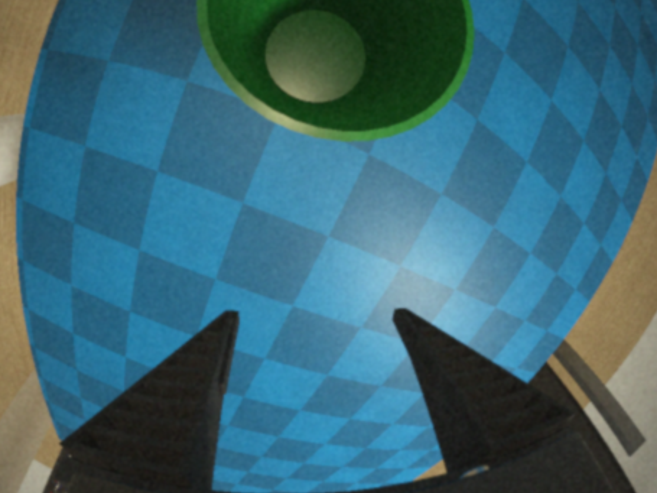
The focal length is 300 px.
The distance between the lens and the cup at (335,20) is 5.2in.
The depth offset of the point at (15,447) relative to the point at (168,350) is 19.6in.
The point at (396,159) lies at roughly 6.9in from the camera.
The point at (311,391) is at a depth of 9.7in.
The distance between the lens and the point at (569,269) is 9.4in.
